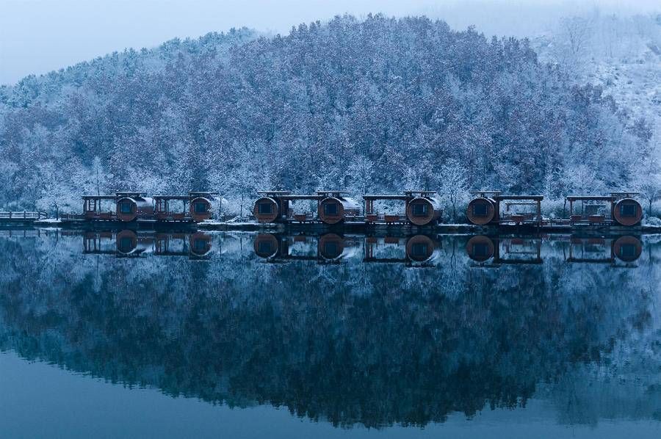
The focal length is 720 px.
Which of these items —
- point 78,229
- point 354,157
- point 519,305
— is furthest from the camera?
point 354,157

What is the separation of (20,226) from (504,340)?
197 ft

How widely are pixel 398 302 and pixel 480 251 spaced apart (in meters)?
17.6

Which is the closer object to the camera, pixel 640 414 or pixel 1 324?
pixel 640 414

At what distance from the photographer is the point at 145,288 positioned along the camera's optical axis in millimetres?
24406

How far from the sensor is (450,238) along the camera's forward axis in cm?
4794

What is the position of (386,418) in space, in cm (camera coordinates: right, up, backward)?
(94, -335, -1201)

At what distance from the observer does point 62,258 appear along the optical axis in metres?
34.8

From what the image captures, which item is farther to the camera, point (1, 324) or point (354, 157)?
point (354, 157)

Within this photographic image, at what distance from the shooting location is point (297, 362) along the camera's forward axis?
14.8 meters

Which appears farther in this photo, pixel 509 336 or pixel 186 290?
pixel 186 290

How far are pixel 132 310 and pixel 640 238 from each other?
39.8 metres

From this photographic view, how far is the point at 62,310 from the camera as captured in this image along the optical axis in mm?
20641

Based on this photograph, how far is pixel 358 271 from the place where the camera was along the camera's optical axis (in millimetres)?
29016

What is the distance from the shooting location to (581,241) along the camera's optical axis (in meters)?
46.8

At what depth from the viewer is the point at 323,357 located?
15.1 metres

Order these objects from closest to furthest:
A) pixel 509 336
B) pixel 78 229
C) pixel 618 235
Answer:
pixel 509 336, pixel 618 235, pixel 78 229

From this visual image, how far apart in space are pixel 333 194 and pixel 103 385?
144 ft

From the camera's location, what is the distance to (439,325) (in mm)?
18250

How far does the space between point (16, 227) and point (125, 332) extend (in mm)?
53931

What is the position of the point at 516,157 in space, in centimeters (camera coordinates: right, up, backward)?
(2076, 692, -7975)

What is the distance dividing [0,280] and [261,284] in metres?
10.2

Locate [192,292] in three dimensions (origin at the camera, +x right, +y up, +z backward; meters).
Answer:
(-4.53, -2.40, -23.52)
